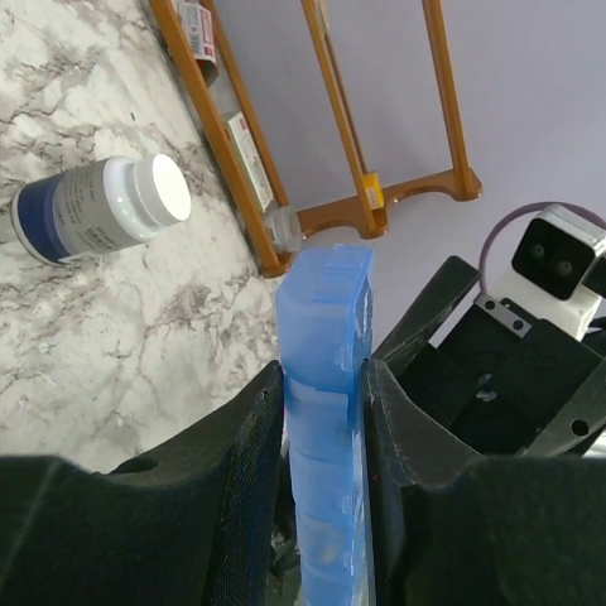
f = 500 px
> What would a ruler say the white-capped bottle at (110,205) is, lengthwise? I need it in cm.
It's 9.6cm long.
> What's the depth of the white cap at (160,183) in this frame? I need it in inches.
About 10.5in from the camera.
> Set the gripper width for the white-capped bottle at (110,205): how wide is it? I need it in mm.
Roughly 47mm.
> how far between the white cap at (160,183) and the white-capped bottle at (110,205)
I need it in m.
Roughly 0.029m in a straight line.
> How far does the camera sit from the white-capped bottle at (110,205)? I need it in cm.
It's about 26.1cm away.
